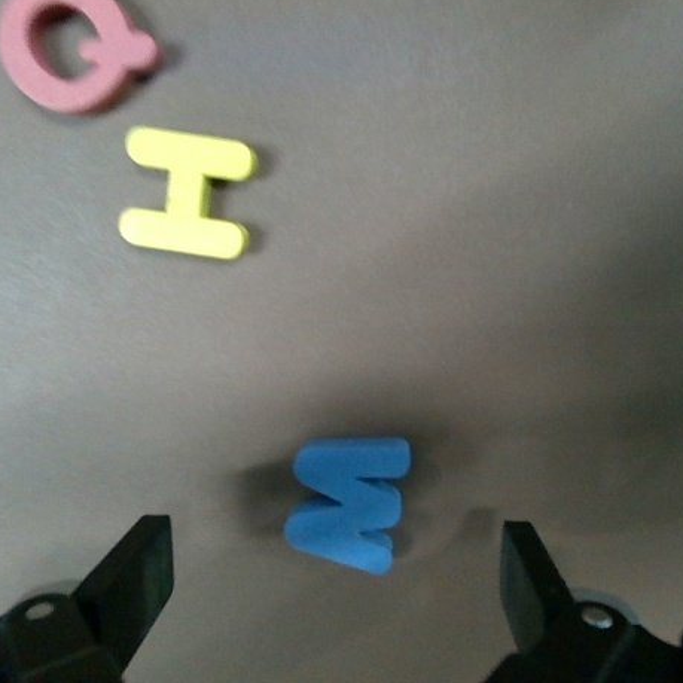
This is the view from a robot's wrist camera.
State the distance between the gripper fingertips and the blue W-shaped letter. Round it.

About 1cm

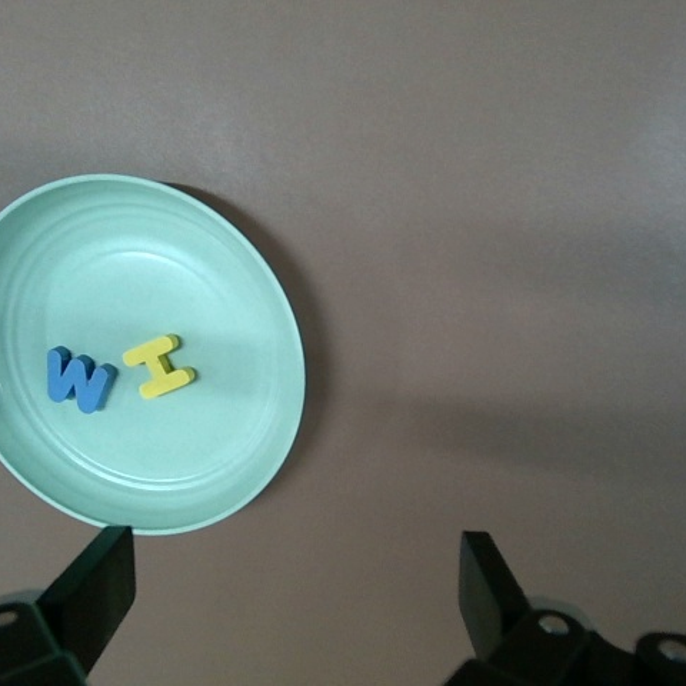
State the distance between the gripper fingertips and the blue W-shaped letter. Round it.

About 21cm

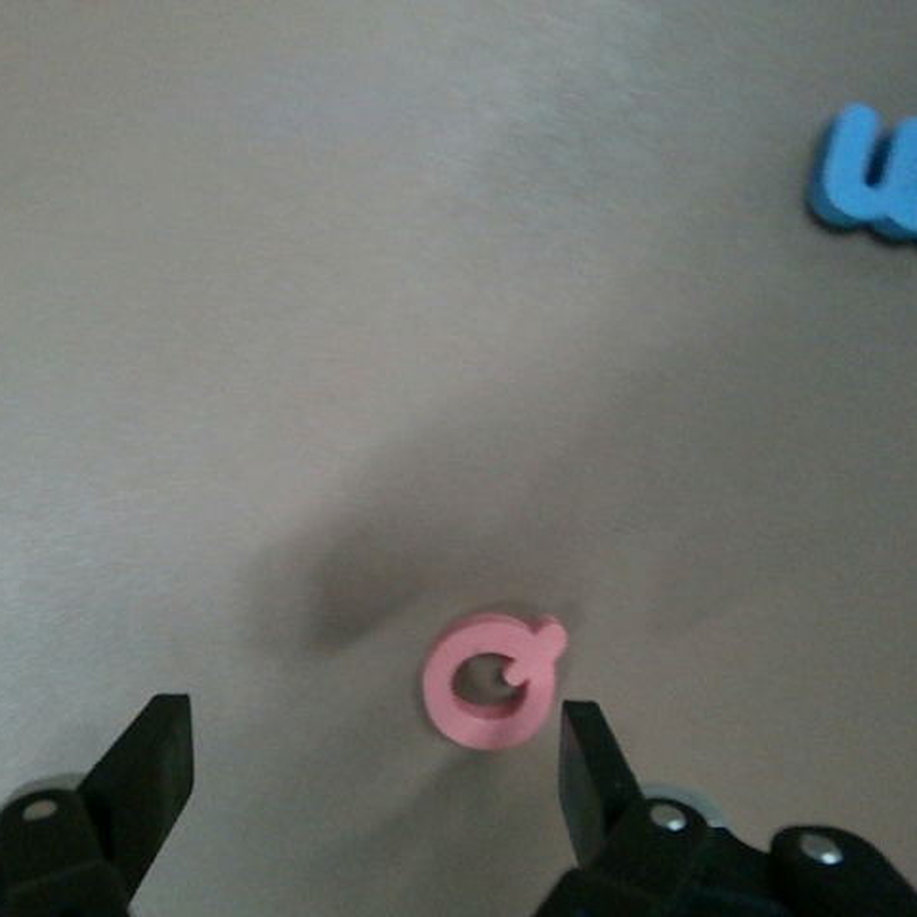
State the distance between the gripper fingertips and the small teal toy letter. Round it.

About 18cm

